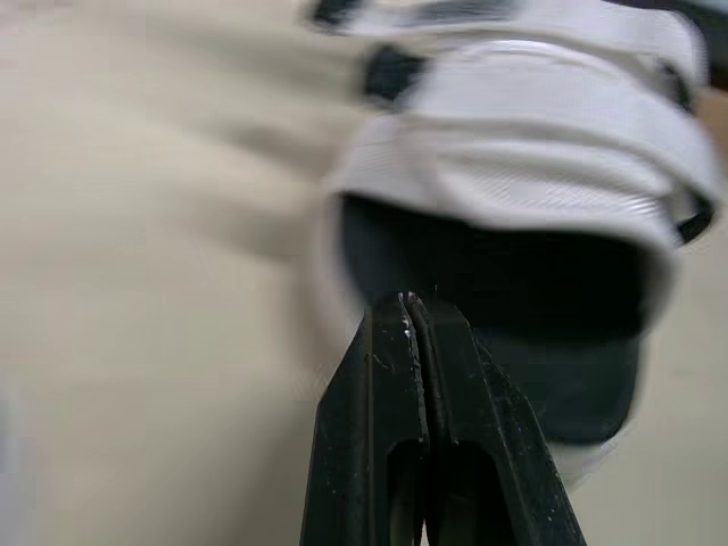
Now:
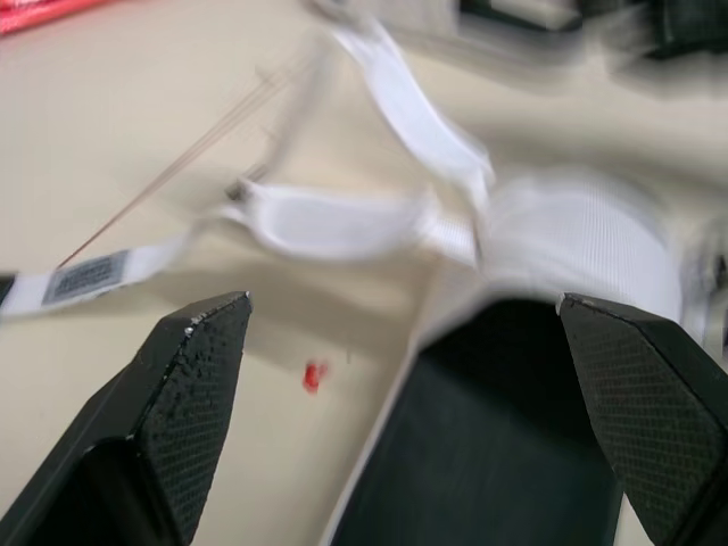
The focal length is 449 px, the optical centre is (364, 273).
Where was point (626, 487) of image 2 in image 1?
on the gripper
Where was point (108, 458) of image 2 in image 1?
on the gripper
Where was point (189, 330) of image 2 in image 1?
on the gripper
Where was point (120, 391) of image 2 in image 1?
on the gripper
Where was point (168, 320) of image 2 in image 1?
on the gripper
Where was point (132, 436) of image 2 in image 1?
on the gripper
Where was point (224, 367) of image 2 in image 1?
on the gripper
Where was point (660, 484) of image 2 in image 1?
on the gripper
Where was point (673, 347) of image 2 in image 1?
on the gripper
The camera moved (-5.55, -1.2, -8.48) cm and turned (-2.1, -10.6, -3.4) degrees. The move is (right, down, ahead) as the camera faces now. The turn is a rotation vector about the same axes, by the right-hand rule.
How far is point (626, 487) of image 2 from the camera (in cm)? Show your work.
Same point in image 1: it moves with the camera, so can't triangulate
Depth by eye: about 7.6 cm
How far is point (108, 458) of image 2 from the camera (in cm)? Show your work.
Same point in image 1: it moves with the camera, so can't triangulate
Depth by eye: about 5.5 cm
